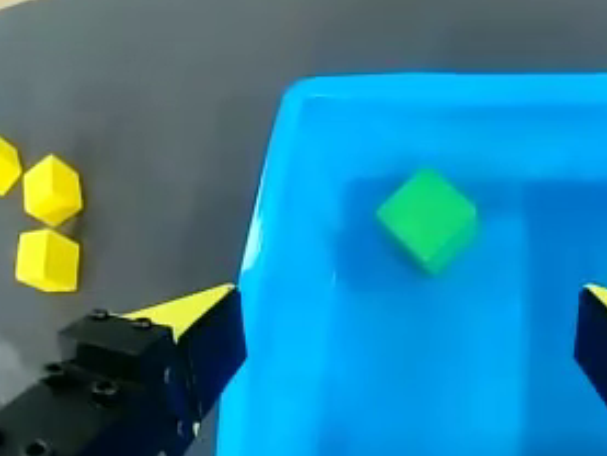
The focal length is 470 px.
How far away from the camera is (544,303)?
0.17m

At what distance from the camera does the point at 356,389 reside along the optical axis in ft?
0.63

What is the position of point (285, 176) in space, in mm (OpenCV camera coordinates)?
(-6, -18, 164)

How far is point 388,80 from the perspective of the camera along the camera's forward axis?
0.515 ft

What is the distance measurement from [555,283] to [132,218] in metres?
0.23

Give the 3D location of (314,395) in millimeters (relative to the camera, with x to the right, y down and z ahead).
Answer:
(1, 72, 190)

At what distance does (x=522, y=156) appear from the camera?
174mm

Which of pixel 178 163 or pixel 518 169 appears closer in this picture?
pixel 518 169

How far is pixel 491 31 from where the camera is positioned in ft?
0.76

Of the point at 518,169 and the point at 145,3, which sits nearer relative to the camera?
the point at 518,169

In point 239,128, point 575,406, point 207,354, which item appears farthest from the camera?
point 239,128

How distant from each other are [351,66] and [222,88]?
3.32 inches

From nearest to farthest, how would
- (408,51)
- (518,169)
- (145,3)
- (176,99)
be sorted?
1. (518,169)
2. (408,51)
3. (176,99)
4. (145,3)

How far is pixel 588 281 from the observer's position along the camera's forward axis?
6.70 inches

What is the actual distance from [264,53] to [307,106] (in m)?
0.13

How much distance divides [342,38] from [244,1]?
0.09 m

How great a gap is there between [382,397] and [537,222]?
103 millimetres

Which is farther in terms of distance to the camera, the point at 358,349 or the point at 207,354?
the point at 358,349

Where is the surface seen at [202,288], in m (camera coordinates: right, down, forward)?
(-0.054, 0.033, 0.240)

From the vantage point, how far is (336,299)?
0.21 metres

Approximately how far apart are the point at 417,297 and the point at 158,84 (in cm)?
22.5

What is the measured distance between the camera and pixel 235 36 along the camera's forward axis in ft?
0.97

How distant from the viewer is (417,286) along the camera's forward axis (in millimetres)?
196
